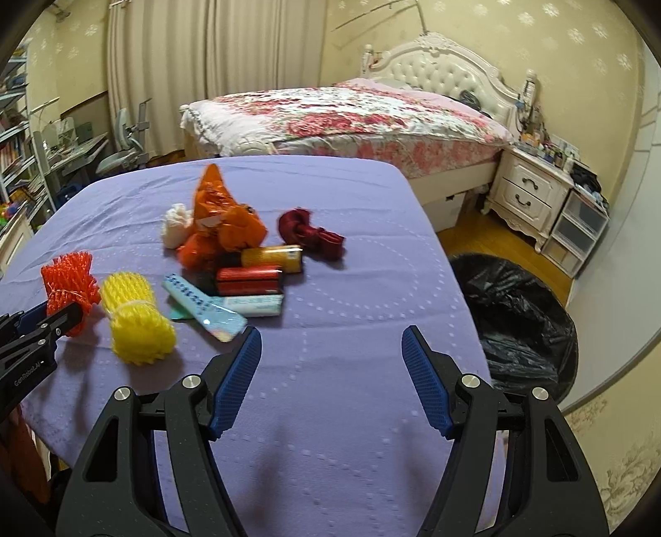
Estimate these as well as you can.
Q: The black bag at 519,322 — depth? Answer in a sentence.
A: In this image, the depth of the black bag at 519,322 is roughly 33.2 centimeters.
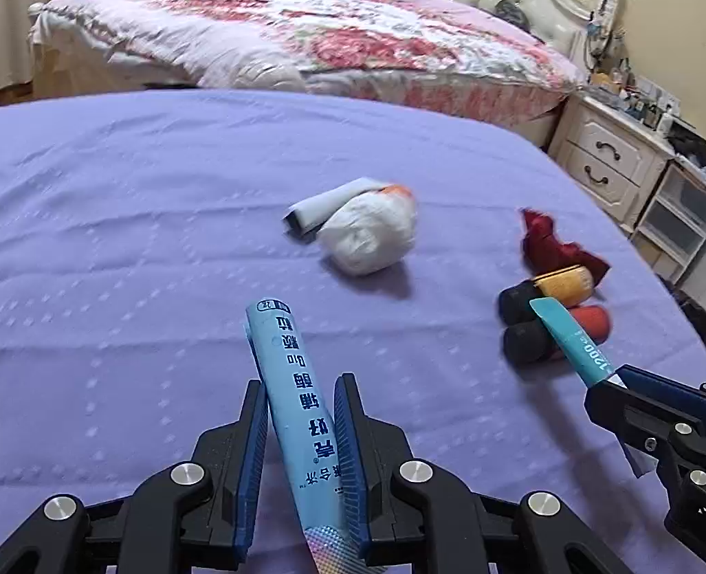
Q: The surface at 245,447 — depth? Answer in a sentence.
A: In this image, the depth of the surface at 245,447 is roughly 8.7 centimeters.
